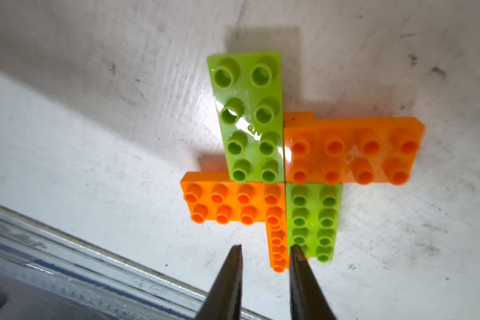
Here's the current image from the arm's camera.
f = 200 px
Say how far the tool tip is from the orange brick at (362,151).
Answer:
2.7 inches
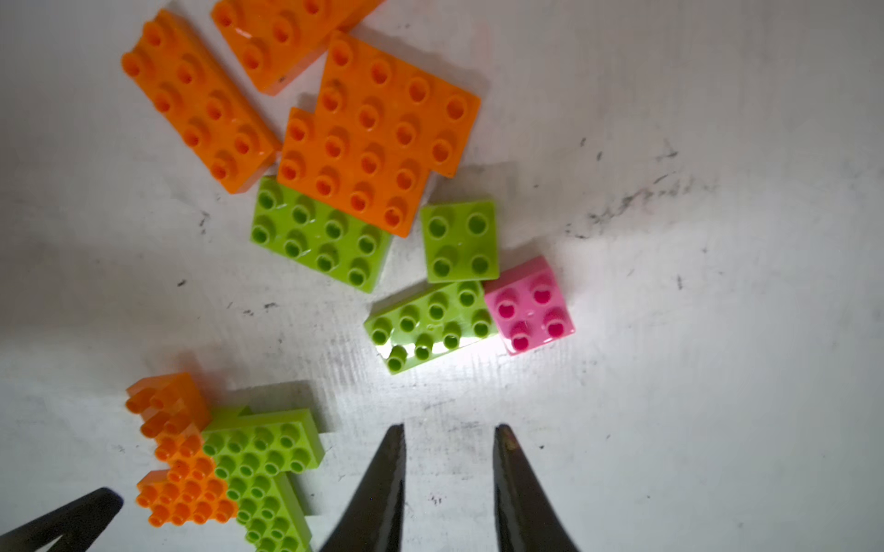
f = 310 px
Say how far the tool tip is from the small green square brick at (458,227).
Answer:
3.1 inches
